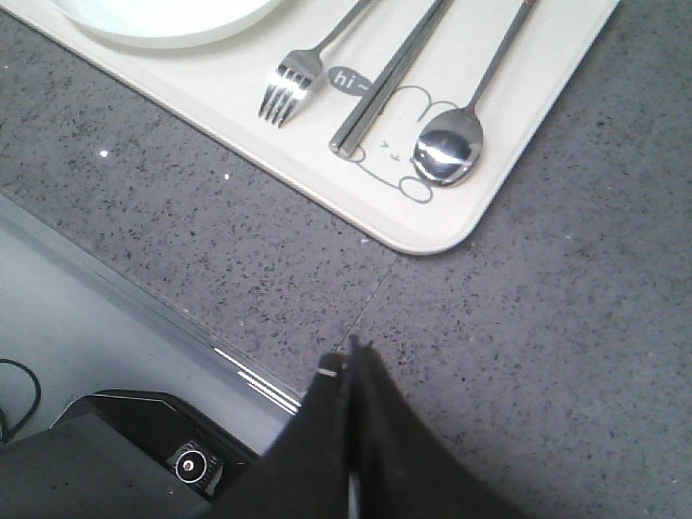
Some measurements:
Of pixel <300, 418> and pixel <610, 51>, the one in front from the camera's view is pixel <300, 418>.
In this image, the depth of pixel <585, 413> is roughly 26 cm.
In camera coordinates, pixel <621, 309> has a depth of 28 cm.
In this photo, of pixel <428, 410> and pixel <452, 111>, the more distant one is pixel <452, 111>.
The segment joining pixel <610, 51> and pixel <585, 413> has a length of 23 cm.
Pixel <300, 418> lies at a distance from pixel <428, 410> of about 19 cm.
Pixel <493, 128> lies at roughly 32 cm from the camera.
